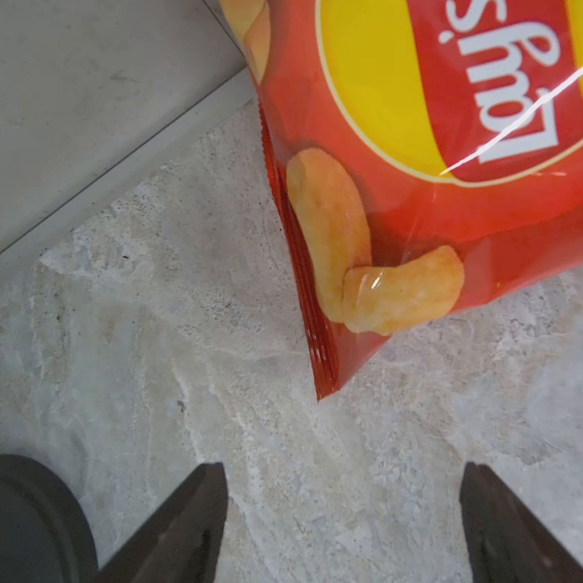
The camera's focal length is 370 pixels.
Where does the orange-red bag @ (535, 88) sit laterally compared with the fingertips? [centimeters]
4.7 centimeters to the right
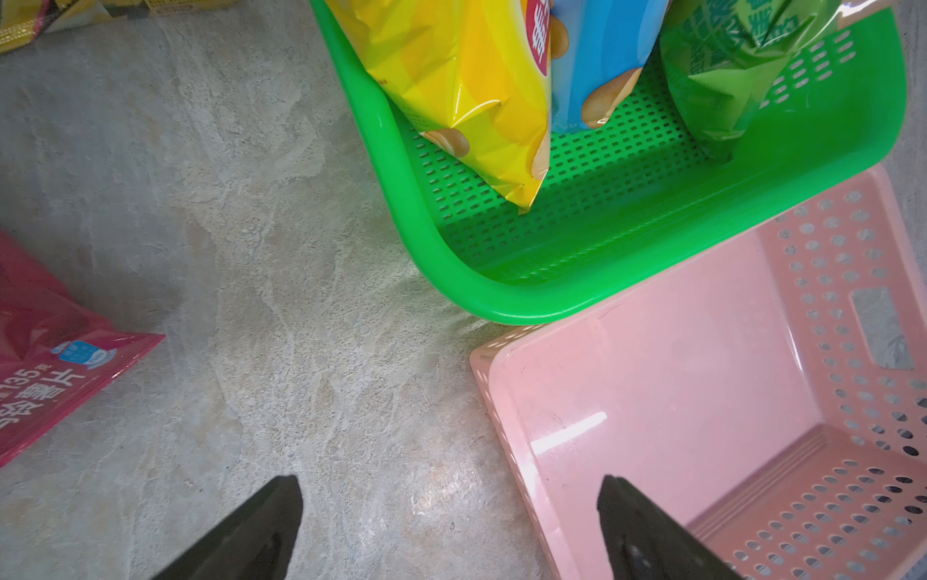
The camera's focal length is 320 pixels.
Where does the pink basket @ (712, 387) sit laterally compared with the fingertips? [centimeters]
23.2 centimeters to the right
